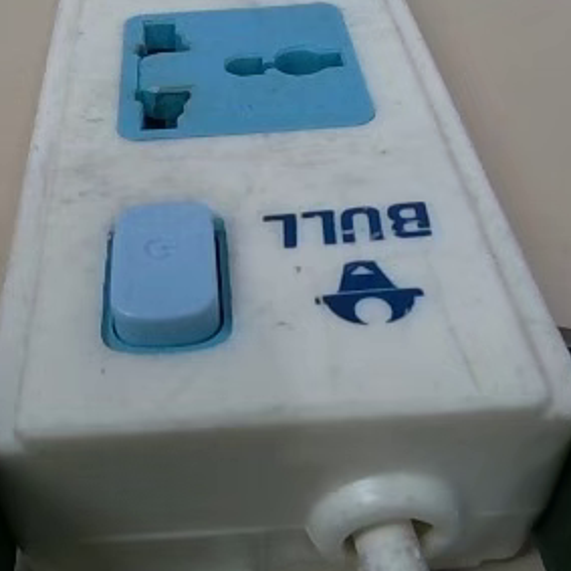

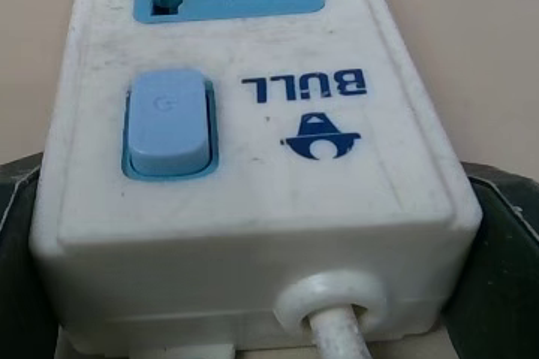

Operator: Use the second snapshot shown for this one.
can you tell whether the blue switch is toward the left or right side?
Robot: left
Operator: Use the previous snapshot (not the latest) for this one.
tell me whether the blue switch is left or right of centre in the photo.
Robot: left
